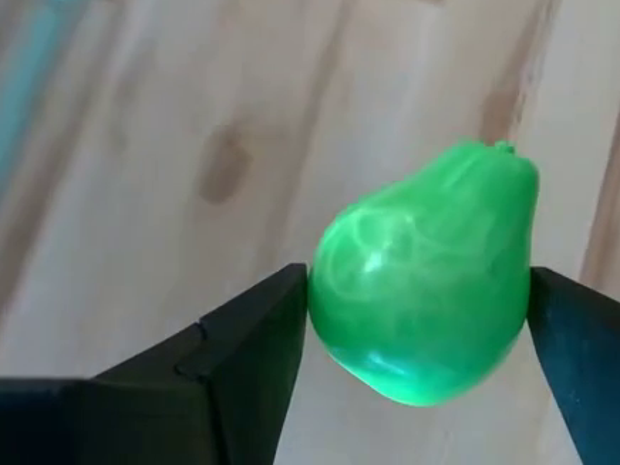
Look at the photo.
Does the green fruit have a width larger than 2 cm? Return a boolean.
True
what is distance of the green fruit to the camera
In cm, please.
About 8.7 cm.
